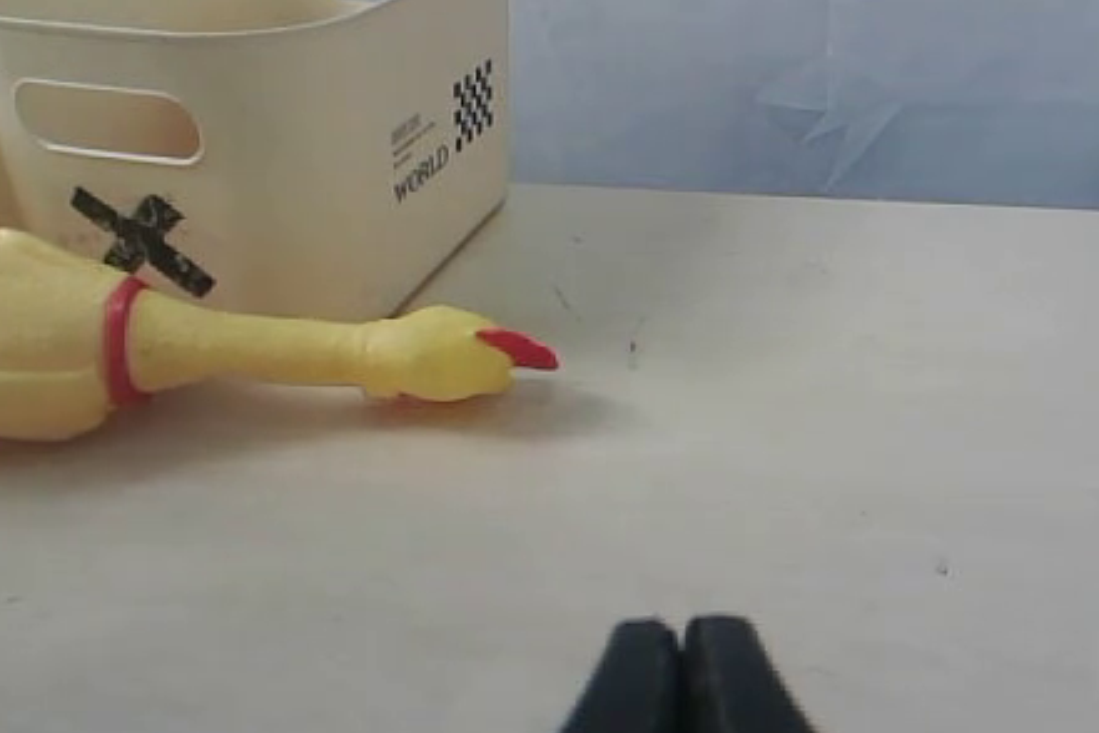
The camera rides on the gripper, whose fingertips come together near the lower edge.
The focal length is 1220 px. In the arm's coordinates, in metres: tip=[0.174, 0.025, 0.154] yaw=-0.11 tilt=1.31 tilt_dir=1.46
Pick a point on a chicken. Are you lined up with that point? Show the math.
Chicken: at (18, 337)
Where the gripper would land if lowered vertically: below the picture
Offset right in the picture ≈ -0.235 m
Offset up in the picture ≈ 0.297 m
Picture right, in the arm's axes = (cos(yaw), sin(yaw)) = (cos(-0.11), sin(-0.11)) = (0.994, -0.110)
Picture up, in the arm's axes = (-sin(yaw), cos(yaw)) = (0.110, 0.994)
Move = offset right × picture right + offset up × picture up = -0.235 × (0.994, -0.110) + 0.297 × (0.110, 0.994) = (-0.201, 0.321) m
New position = tip + move = (0.174, 0.025) + (-0.201, 0.321) = (-0.027, 0.346) m
Distance to move = √((-0.201)² + 0.321²) = 0.379 m
Lined up (within 0.02 m)? 0.379 ≥ 0.02, so no
